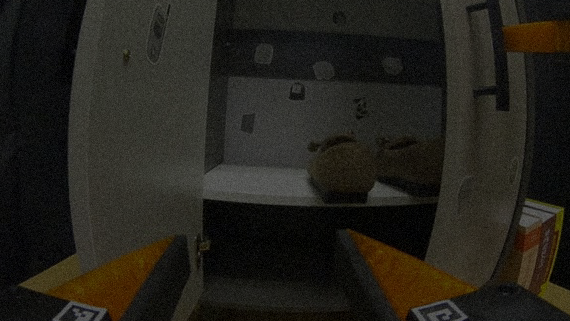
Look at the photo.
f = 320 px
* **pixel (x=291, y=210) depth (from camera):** 70.0 centimeters
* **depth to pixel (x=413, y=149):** 41.4 centimeters
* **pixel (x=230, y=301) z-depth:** 50.4 centimeters
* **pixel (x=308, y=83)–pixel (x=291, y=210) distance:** 32.5 centimeters
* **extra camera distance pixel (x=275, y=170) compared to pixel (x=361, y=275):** 52.0 centimeters
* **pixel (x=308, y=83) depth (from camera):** 68.4 centimeters
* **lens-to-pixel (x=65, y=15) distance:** 72.3 centimeters
